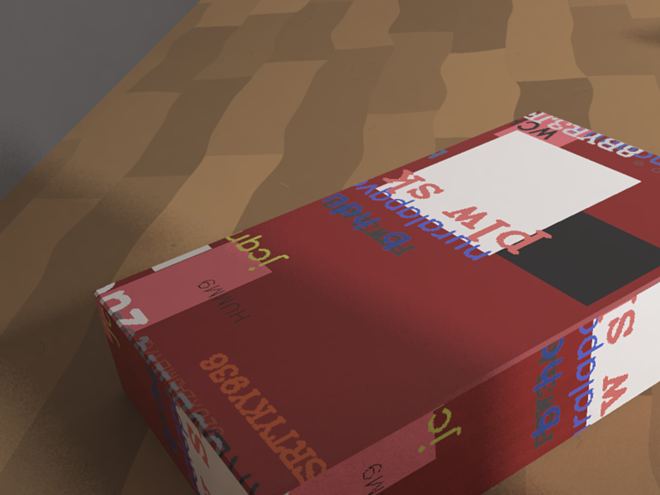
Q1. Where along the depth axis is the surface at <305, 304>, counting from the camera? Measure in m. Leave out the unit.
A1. 0.209

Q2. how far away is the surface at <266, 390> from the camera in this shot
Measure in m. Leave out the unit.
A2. 0.183

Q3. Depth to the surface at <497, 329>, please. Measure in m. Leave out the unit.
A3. 0.193

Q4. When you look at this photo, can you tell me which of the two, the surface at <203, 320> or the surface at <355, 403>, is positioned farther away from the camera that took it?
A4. surface at <203, 320>

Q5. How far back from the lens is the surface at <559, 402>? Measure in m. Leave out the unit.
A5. 0.200

